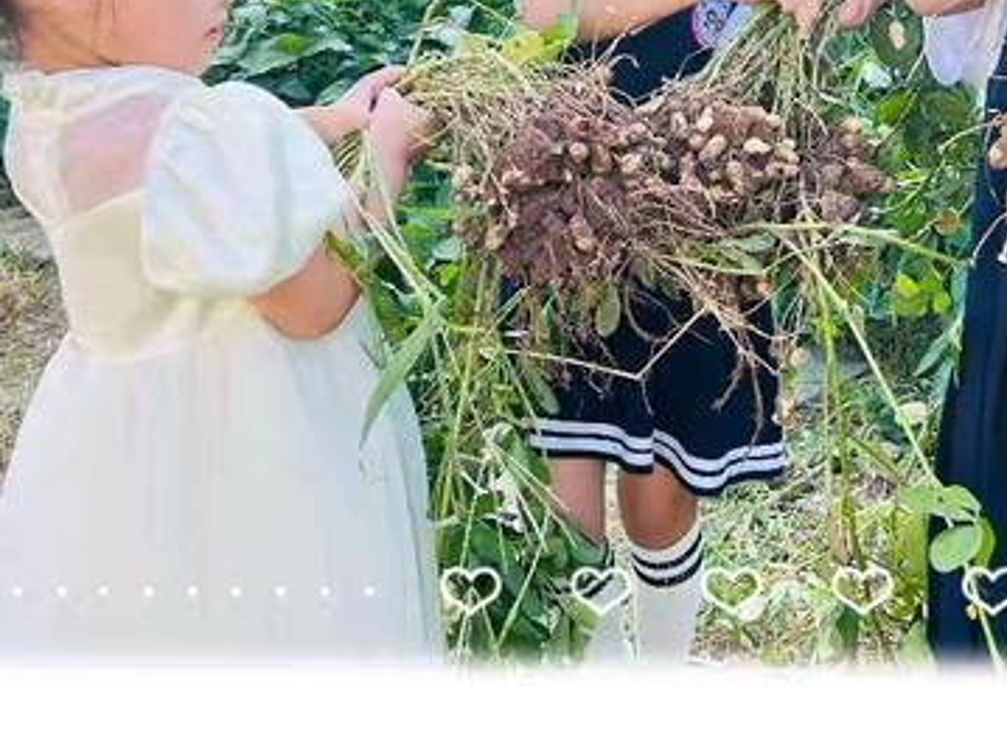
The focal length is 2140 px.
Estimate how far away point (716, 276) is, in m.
1.94
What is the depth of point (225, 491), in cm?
191.0
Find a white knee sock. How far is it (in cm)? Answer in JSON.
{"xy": [668, 595], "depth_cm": 232.3}
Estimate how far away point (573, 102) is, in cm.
191.6
